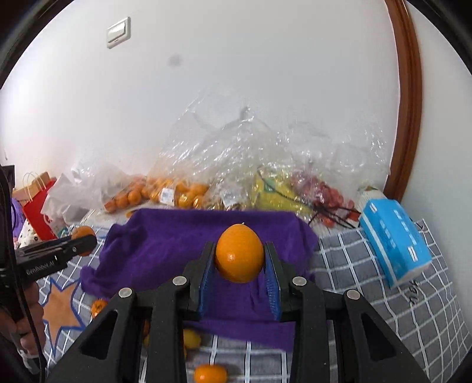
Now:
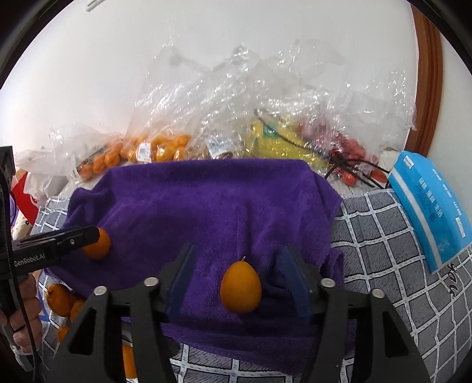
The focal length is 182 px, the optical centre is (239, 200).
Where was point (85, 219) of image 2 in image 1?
[123, 249]
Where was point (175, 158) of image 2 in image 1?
[195, 205]
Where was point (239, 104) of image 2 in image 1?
[246, 166]
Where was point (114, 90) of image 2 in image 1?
[137, 135]
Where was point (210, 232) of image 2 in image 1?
hidden
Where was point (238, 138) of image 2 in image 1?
[245, 194]
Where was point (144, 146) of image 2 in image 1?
[166, 191]
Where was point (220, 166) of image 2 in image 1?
[233, 215]
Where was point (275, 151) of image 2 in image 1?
[273, 203]
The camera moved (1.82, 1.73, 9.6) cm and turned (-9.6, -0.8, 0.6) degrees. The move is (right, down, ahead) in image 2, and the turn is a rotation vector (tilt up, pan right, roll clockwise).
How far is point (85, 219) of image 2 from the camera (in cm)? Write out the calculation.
Match in image 1: (123, 249)
Lens distortion: too large to triangulate
Depth: about 20.2 cm
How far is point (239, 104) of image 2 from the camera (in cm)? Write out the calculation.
Match in image 1: (246, 166)
Lens distortion: too large to triangulate
Depth: about 26.4 cm
